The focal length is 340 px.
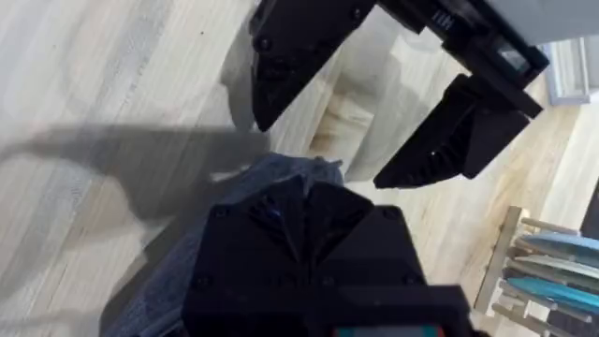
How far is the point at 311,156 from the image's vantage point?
0.961ft

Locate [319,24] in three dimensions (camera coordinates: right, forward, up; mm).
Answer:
(8, 162, 66)

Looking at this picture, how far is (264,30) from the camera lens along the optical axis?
0.524 feet

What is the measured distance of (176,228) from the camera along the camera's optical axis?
0.26 meters

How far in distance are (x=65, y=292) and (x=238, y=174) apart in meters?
0.14

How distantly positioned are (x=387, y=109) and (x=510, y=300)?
27.1 centimetres

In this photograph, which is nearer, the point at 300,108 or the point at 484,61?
the point at 484,61

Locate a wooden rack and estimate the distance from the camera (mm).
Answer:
(499,257), 385 mm

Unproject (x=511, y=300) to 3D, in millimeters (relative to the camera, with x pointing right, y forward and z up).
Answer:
(236, 389, -156)

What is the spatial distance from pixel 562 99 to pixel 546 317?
28.0cm

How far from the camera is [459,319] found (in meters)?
0.10

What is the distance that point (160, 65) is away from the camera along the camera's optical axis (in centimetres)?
24.1

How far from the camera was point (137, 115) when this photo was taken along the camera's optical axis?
23.9 centimetres

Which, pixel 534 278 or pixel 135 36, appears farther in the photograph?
pixel 534 278

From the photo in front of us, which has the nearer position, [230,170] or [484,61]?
[484,61]

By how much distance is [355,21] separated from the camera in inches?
6.43

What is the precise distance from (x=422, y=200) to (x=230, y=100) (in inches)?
8.35

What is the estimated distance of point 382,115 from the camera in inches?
12.47
